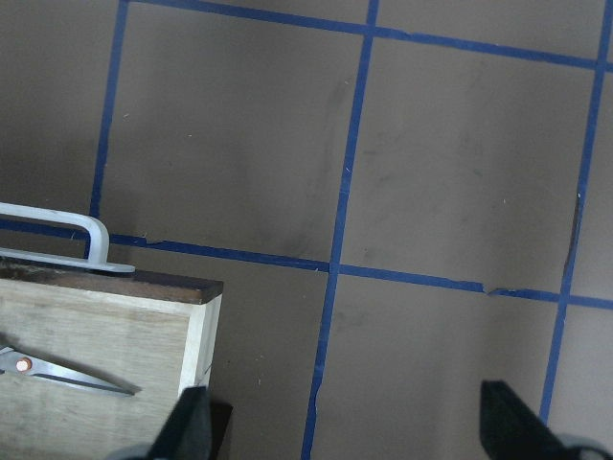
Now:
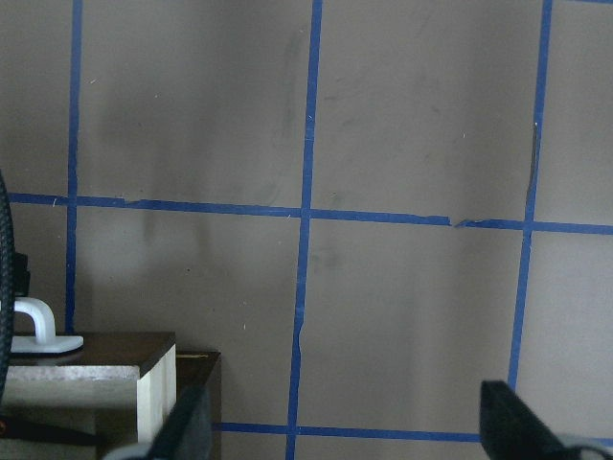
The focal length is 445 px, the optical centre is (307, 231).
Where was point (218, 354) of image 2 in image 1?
[231, 408]
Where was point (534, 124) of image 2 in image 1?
[578, 195]
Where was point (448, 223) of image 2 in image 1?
[482, 290]
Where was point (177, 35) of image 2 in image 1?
[217, 76]
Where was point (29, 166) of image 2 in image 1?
[50, 197]
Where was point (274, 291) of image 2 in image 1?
[294, 347]
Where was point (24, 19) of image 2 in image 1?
[60, 46]
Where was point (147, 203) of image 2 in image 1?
[169, 245]
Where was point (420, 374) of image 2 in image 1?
[440, 445]
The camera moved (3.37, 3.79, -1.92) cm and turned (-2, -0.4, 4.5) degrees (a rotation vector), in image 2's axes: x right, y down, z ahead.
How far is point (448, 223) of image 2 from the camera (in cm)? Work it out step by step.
Match in image 1: (482, 290)
Lens distortion: small
Without the rotation = (482, 290) rotated by (2, 0.4, -4.5) degrees = (488, 260)
Shift in x = 488 - 448 = 40 px
Pixels from centre = 488 - 307 = 181 px
Depth = (focal length * move right - pixels from centre * move ahead) / shift = (445 * 3.37 - 181 * (-1.92)) / 40 = (1499.65 - (-347.52)) / 40 = 1847.17 / 40 = 46.2 cm
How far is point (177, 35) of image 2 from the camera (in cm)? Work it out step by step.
Match in image 1: (217, 76)
Lens distortion: small
Without the rotation = (217, 76) rotated by (2, 0.4, -4.5) degrees = (206, 66)
Shift in y = 66 - 35 = 31 px
Pixels from centre = 66 - 231 = -165 px
Depth = (focal length * move down - pixels from centre * move ahead) / shift = (445 * 3.79 - (-165) * (-1.92)) / 31 = (1686.55 - 316.8) / 31 = 1369.75 / 31 = 44.2 cm
